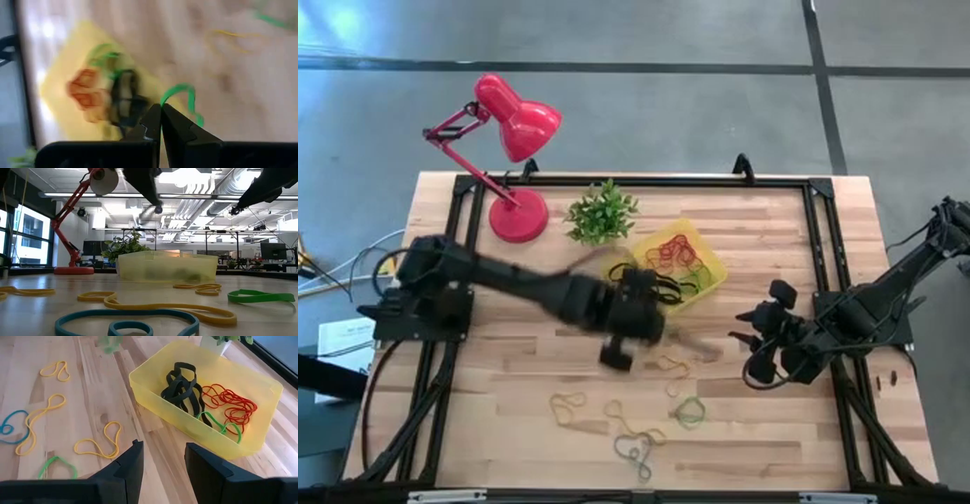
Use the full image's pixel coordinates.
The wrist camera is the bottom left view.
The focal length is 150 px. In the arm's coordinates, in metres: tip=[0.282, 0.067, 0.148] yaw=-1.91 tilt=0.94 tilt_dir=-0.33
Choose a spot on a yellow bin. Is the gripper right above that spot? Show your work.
Yellow bin: pixel (153, 376)
Going straight down, the gripper lands at: (159, 487)
Gap right in the picture ≈ -0.006 m
Gap up in the picture ≈ 0.255 m
Picture right, in the arm's axes = (cos(yaw), sin(yaw)) = (cos(-1.91), sin(-1.91)) = (-0.333, -0.943)
Picture up, in the arm's axes = (-sin(yaw), cos(yaw)) = (0.943, -0.333)
Move = gap right × picture right + gap up × picture up = -0.006 × (-0.333, -0.943) + 0.255 × (0.943, -0.333) = (0.242, -0.079) m
Target = tip + move = (0.282, 0.067) + (0.242, -0.079) = (0.524, -0.012) m
Distance to move = √(0.242² + (-0.079)²) = 0.255 m
Lined up (within 0.02 m)? 0.255 ≥ 0.02, so no
